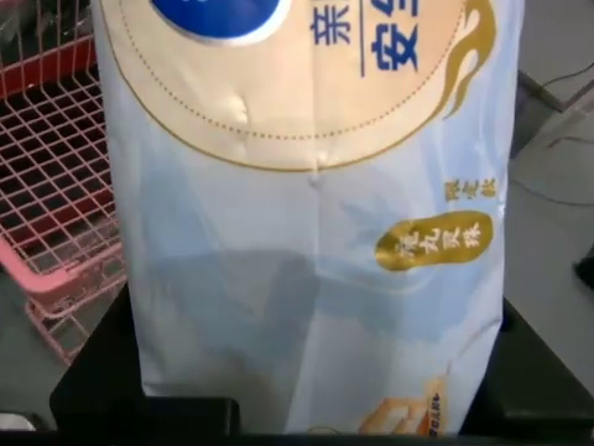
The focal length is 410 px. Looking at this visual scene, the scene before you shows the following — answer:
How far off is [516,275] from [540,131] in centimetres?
72.2

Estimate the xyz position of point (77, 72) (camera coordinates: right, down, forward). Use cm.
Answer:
(-41.4, -28.4, 72.4)

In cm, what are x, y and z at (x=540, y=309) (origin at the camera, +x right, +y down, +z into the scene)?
(80.9, 28.9, 141.0)

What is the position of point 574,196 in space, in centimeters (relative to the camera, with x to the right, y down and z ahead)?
(111.3, -10.7, 170.6)

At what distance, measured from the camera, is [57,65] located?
0.682 m

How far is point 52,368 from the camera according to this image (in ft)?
2.910

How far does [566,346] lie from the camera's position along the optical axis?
4.495 feet

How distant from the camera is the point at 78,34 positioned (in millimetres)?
695

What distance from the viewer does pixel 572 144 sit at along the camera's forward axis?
6.097ft

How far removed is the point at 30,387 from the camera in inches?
33.82

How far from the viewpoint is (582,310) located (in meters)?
1.456

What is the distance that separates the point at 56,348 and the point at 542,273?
5.059 feet

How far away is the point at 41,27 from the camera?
652 millimetres

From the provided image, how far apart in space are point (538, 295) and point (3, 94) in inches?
63.19

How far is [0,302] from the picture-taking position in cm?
89.5
